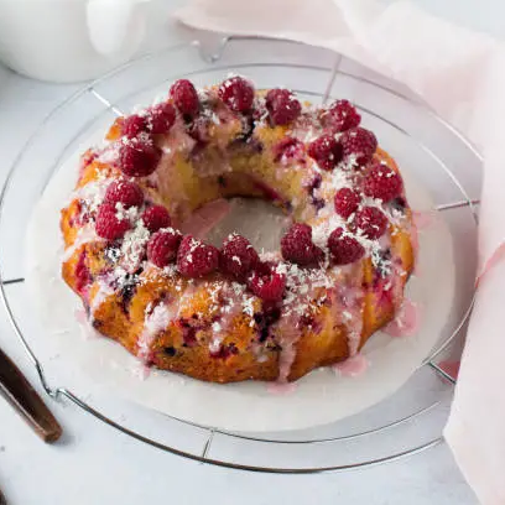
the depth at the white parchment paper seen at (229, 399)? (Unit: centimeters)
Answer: 73.4
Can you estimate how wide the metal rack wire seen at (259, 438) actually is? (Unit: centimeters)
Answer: 29.7
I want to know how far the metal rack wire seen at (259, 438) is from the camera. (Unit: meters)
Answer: 0.724
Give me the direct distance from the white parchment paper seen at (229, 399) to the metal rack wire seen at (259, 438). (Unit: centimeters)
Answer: 2.9
